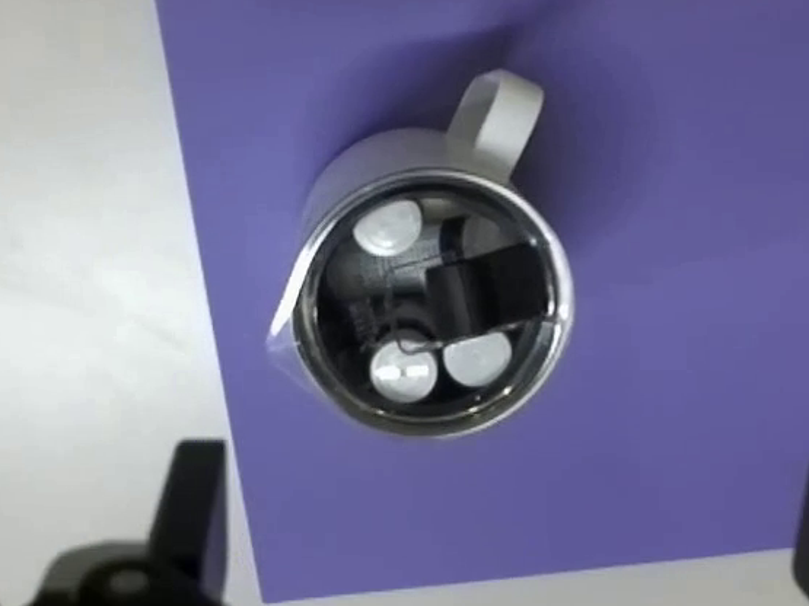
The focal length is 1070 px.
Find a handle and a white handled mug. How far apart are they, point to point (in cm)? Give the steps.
Handle: pixel (497, 112), depth ≈ 32.8 cm
White handled mug: pixel (420, 207), depth ≈ 32.3 cm
Gap in the image plane ≈ 3.8 cm
Depth gap = 32.8 - 32.3 = 0.5 cm
Total distance = sqrt(gap in the image plane^2 + depth gap^2) = sqrt(3.8^2 + 0.5^2) = 3.8 cm
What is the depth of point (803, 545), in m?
0.161
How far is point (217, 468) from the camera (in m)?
0.146
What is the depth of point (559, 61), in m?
0.389
